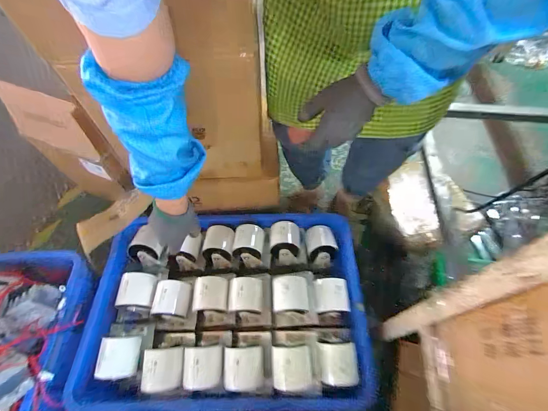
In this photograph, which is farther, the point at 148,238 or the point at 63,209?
the point at 63,209

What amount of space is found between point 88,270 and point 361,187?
0.751m

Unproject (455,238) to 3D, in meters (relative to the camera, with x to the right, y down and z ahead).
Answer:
(0.387, 0.071, 0.564)

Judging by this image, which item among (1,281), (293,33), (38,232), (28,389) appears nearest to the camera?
(293,33)

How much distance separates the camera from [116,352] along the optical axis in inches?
21.92

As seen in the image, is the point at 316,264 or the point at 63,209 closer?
the point at 316,264

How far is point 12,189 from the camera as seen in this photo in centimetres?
131.2

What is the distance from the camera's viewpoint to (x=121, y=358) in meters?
0.560

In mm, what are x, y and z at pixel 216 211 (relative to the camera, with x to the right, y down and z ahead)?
(-163, 18, 750)

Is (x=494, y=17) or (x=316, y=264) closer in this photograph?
(x=494, y=17)

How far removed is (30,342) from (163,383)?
288mm

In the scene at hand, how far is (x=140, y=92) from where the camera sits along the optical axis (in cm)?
29.8

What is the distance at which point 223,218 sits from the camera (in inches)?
28.88

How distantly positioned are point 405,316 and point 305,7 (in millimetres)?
562

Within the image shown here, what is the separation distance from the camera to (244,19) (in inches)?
14.97

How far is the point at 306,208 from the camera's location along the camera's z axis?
0.897 metres

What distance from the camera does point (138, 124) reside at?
1.072 ft

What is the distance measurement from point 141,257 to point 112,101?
1.557 feet

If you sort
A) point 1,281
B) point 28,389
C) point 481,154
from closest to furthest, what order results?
point 28,389 < point 1,281 < point 481,154

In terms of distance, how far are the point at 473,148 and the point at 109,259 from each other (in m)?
1.417

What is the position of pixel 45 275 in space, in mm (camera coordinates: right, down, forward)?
(-539, 164, 622)

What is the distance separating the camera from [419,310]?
0.437m

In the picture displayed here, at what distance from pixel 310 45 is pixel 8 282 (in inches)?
31.42
